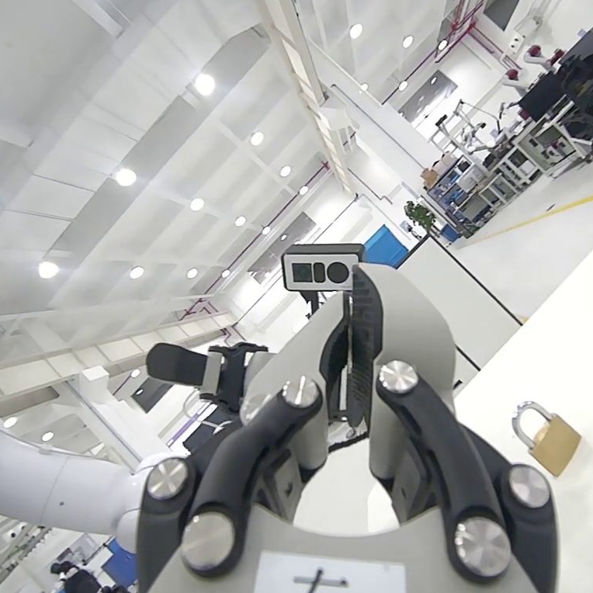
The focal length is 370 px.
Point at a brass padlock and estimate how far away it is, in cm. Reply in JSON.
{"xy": [553, 446], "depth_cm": 32.7}
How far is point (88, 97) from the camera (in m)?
3.194
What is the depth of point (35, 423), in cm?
484.9
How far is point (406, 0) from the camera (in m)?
5.506
